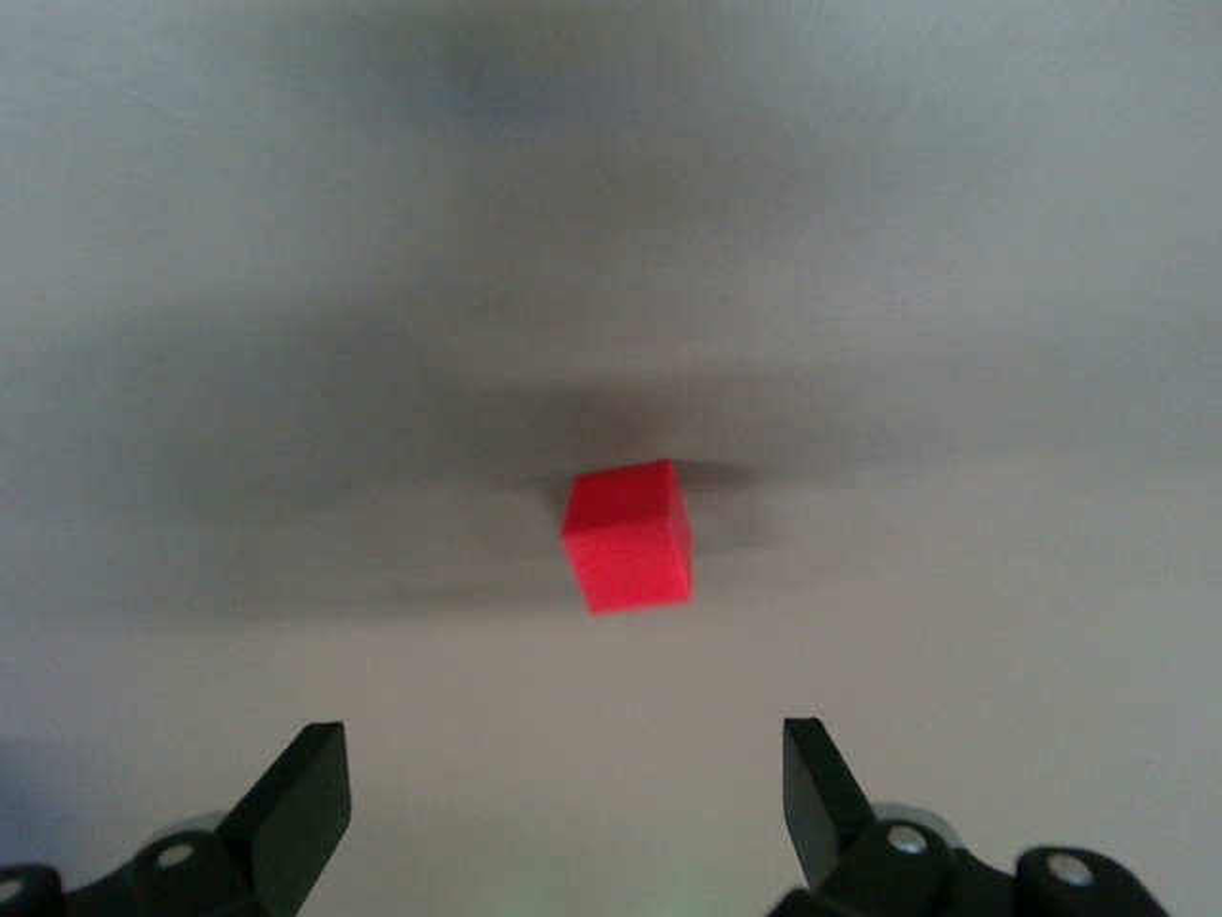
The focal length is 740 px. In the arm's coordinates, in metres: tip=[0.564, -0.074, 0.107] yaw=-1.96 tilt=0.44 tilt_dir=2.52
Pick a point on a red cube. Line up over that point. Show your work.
Red cube: pixel (625, 533)
Going straight down, the gripper lands at: (608, 504)
Error right in the picture ~ 0.006 m
Error up in the picture ~ -0.004 m
Picture right, in the arm's axes = (cos(yaw), sin(yaw)) = (cos(-1.96), sin(-1.96)) = (-0.379, -0.925)
Picture up, in the arm's axes = (-sin(yaw), cos(yaw)) = (0.925, -0.379)
Move = error right * picture right + error up * picture up = 0.006 * (-0.379, -0.925) + (-0.004) * (0.925, -0.379) = (-0.006, -0.004) m
New position = tip + move = (0.564, -0.074) + (-0.006, -0.004) = (0.558, -0.078) m
Length of the move = sqrt((-0.006)**2 + (-0.004)**2) = 0.007 m
Lined up before moving (within 0.02 m)? 0.007 < 0.02, so yes
